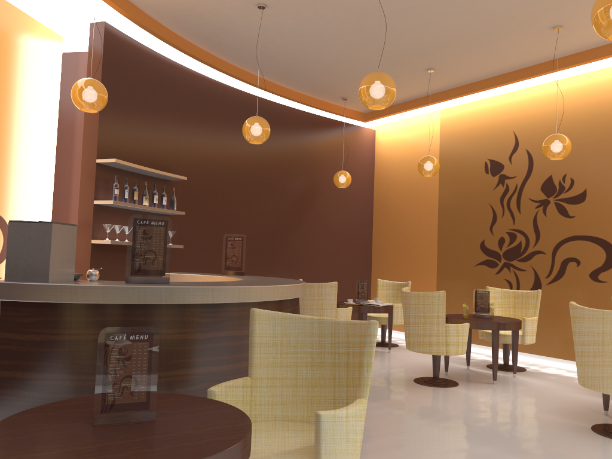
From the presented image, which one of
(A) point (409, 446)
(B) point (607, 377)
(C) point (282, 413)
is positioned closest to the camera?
(C) point (282, 413)

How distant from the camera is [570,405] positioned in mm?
5009

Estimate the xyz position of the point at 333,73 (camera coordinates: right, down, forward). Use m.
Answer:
(0.40, -2.26, 7.70)

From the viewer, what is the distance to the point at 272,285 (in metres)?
3.55

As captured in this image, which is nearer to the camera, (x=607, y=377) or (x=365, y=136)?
(x=607, y=377)

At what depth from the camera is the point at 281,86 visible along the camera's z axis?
8.33 metres

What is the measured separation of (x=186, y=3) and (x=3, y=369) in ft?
14.1

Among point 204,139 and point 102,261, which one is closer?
point 102,261

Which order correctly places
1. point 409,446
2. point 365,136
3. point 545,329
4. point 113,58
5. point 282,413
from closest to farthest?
point 282,413
point 409,446
point 113,58
point 545,329
point 365,136

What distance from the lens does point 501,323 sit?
582cm

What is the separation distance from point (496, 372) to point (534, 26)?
3881mm

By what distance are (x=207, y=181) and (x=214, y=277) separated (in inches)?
106

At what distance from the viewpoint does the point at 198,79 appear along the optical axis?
23.9 feet

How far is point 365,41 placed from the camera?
21.5 feet

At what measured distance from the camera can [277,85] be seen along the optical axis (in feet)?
27.1

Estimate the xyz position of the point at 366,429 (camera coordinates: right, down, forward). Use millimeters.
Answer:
(460, 1533, 4063)

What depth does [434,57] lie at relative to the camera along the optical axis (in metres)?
6.95

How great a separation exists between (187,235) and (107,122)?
1884mm

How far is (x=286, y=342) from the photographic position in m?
2.75

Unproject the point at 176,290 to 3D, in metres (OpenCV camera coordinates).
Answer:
(-0.74, 0.35, 3.02)

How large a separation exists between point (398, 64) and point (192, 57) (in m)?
2.78

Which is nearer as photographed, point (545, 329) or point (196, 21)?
point (196, 21)

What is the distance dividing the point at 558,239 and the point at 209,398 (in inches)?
245
